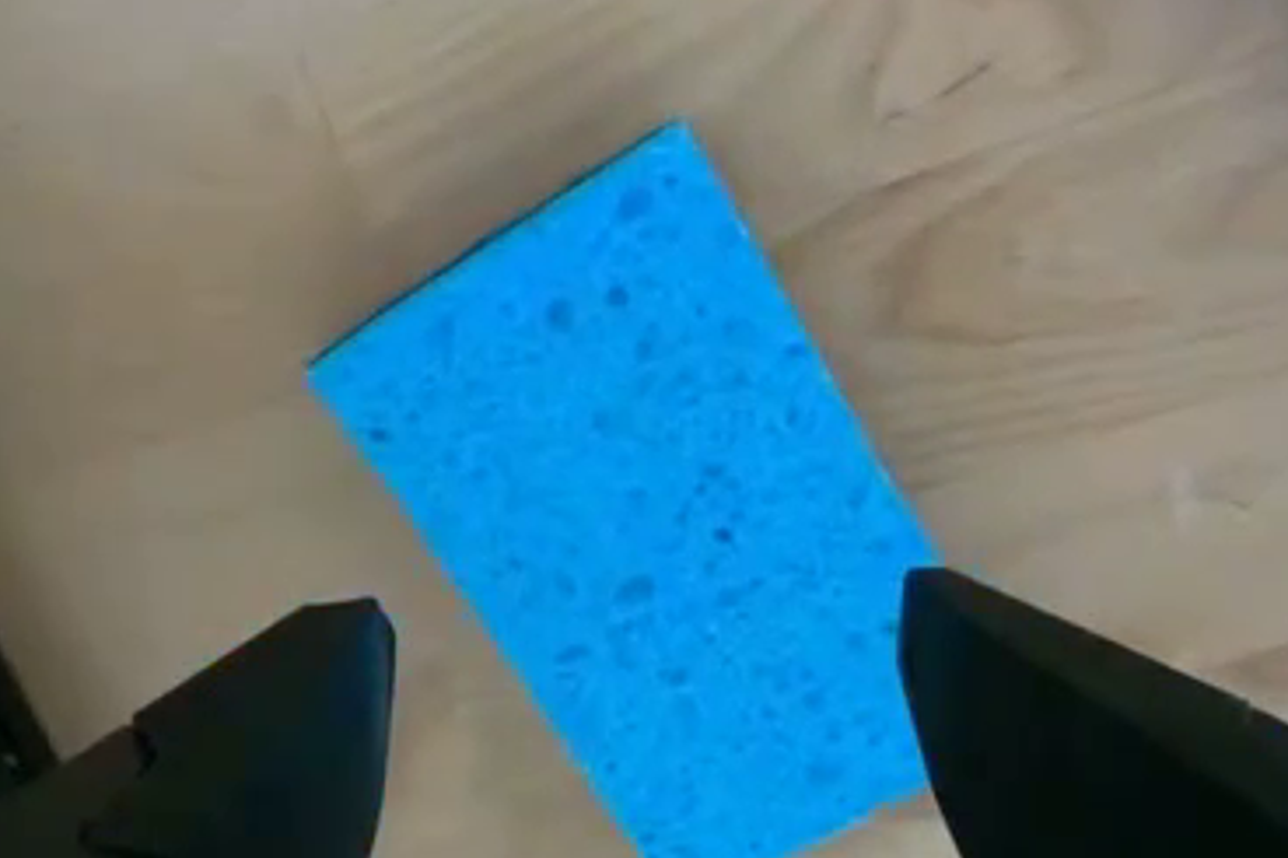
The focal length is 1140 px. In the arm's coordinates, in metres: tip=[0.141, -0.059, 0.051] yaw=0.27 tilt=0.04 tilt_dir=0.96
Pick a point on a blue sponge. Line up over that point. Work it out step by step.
Blue sponge: at (589, 407)
Spot straight below the gripper: (595, 427)
Gap right in the image ≈ -0.001 m
Gap up in the image ≈ 0.002 m
Image right, in the arm's axes = (cos(yaw), sin(yaw)) = (cos(0.27), sin(0.27)) = (0.964, 0.267)
Image up, in the arm's axes = (-sin(yaw), cos(yaw)) = (-0.267, 0.964)
Move = gap right · image right + gap up · image up = -0.001 · (0.964, 0.267) + 0.002 · (-0.267, 0.964) = (-0.001, 0.002) m
Target = tip + move = (0.141, -0.059) + (-0.001, 0.002) = (0.140, -0.057) m
Distance to move = √((-0.001)² + 0.002²) = 0.002 m
Lined up already (within 0.02 m)? 0.002 < 0.02, so yes
